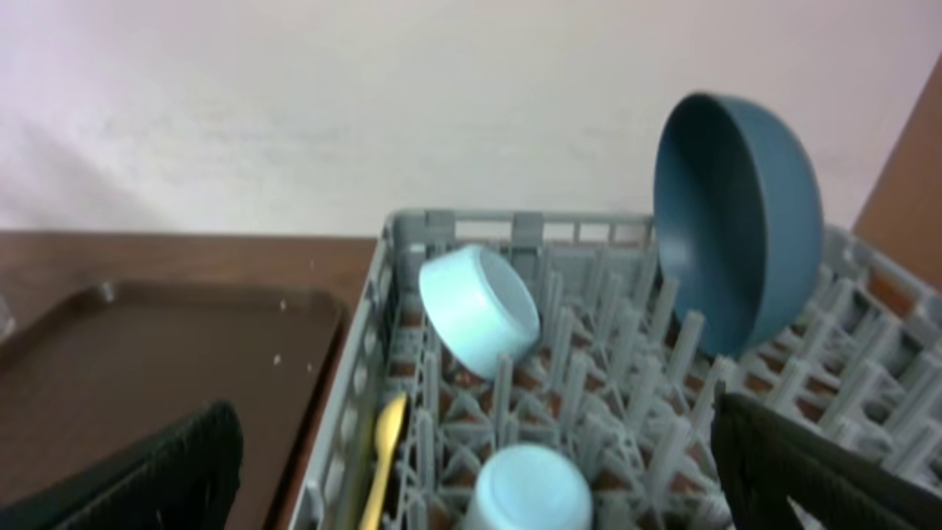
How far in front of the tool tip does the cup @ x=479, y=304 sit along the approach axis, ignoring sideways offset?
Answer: Close to 246 mm.
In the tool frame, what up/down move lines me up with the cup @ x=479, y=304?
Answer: Shift 108 mm down.
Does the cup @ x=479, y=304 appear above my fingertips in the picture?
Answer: Yes.
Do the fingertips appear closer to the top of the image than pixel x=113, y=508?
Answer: Yes.
